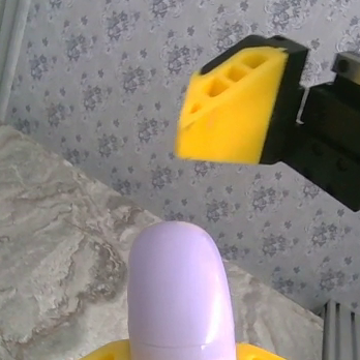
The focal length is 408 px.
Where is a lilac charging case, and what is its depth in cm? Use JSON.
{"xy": [183, 331], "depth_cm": 6.9}
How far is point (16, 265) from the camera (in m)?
0.472
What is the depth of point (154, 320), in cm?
7.1
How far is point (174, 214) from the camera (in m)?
0.754
